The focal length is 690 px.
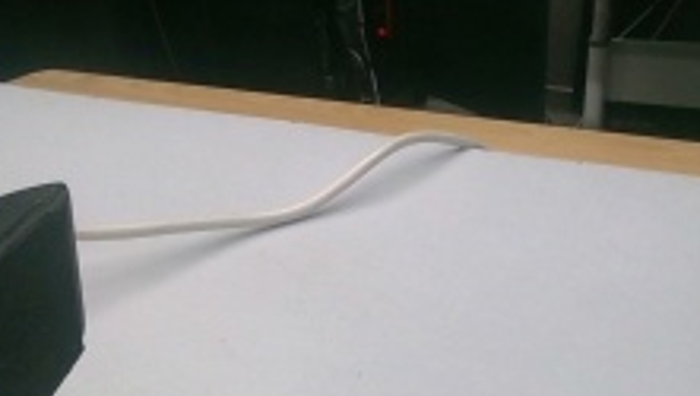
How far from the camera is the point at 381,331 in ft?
0.905

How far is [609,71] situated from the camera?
170.6cm

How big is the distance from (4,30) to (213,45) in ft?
1.664

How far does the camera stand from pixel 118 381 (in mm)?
257

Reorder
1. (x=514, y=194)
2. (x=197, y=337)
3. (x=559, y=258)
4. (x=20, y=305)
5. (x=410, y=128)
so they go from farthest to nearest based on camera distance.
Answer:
(x=410, y=128), (x=514, y=194), (x=559, y=258), (x=197, y=337), (x=20, y=305)

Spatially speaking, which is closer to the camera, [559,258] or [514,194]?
[559,258]

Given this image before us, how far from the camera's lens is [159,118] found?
1.720 feet

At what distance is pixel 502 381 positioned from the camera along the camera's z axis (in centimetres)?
24.7

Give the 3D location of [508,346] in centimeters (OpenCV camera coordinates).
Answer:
(5.9, 5.6, 26.4)

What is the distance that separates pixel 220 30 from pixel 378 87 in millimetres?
726

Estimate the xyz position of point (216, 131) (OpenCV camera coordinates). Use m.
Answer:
(-0.096, -0.048, 0.493)

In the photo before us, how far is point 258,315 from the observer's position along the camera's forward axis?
290 millimetres

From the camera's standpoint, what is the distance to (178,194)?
40.1cm

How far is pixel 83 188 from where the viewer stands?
0.415 metres

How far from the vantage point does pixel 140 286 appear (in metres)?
0.315

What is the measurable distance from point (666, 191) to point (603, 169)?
0.125 ft

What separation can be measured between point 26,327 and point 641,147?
0.452 m

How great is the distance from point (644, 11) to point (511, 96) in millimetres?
448

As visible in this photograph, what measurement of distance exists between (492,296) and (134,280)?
0.162 metres

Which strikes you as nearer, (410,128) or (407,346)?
(407,346)

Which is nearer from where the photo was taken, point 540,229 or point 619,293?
point 619,293

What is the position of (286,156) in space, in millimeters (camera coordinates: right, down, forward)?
(-41, -27, 444)

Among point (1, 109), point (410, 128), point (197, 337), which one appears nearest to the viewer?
point (197, 337)
